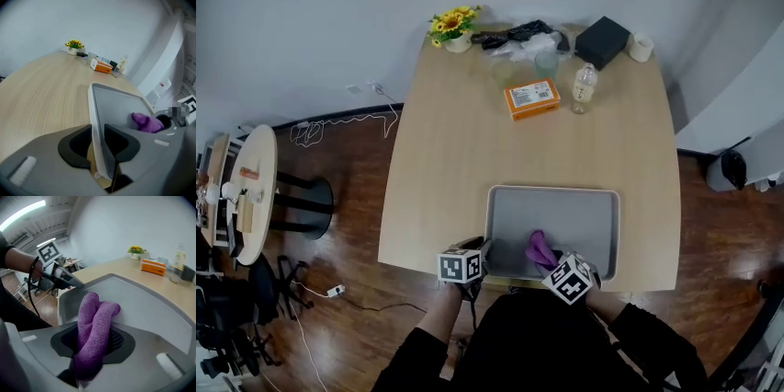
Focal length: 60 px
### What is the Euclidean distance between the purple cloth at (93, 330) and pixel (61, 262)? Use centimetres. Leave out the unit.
21.8

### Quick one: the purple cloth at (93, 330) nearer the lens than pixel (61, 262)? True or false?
true

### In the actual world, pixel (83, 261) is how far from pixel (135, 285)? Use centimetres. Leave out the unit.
293.2

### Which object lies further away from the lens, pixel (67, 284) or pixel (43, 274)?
pixel (67, 284)

